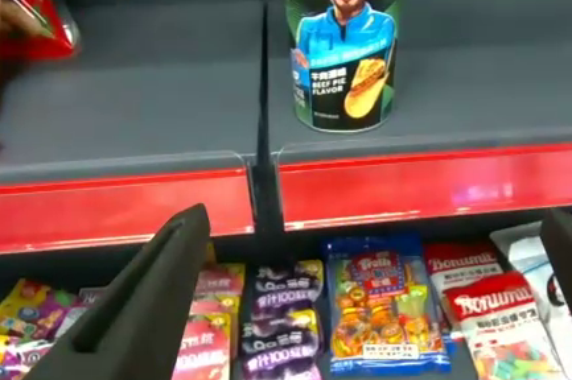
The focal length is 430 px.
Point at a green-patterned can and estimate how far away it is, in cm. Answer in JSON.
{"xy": [344, 27], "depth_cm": 21.8}
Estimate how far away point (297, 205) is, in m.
0.248
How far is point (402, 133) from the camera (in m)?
0.258
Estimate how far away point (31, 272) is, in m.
0.680
